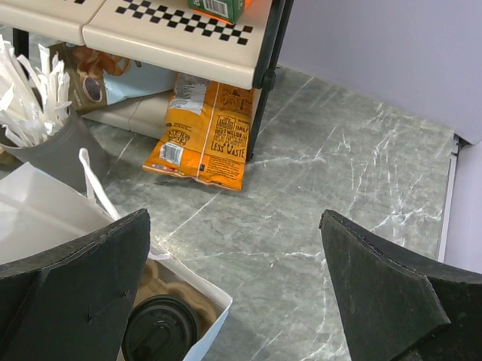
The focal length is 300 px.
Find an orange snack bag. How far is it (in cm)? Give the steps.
Pixel: (203, 144)
Opposite edges: (166, 122), (248, 141)
Apparent span = √((248 − 166)² + (141 − 122)²) = 84 px
True span ≈ 14.7 cm
Distance = focal length × true span ÷ apparent span = 300 × 14.7 ÷ 84 = 52.5 cm
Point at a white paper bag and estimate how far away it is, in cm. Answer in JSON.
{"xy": [44, 214], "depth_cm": 29.2}
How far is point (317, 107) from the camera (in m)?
0.635
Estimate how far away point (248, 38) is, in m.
0.388
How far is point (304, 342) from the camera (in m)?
0.449
